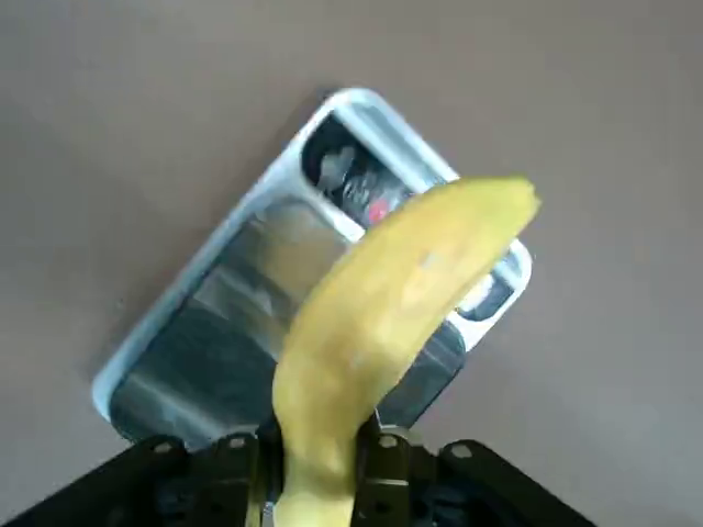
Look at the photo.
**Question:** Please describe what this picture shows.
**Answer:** A black gripper holds a yellow banana above a shiny, silver compartmented tray resting on a plain brownish-grey surface.

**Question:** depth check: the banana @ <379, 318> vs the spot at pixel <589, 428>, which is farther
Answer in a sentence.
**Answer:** The spot at pixel <589, 428> is the more distant one.

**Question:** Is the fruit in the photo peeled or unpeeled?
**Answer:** Unpeeled.

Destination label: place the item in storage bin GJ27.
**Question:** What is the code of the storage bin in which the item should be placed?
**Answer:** The item should be placed in storage bin GJ27.

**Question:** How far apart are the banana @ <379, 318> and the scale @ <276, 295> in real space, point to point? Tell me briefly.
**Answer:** About 95 mm.

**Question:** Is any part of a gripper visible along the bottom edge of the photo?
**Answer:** Yes, black gripper parts are visible along the bottom edge.

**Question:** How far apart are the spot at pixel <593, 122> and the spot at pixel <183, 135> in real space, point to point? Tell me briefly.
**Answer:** ~219 mm

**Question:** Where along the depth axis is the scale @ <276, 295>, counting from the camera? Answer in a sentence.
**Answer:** The camera is 199 mm from the scale @ <276, 295>.

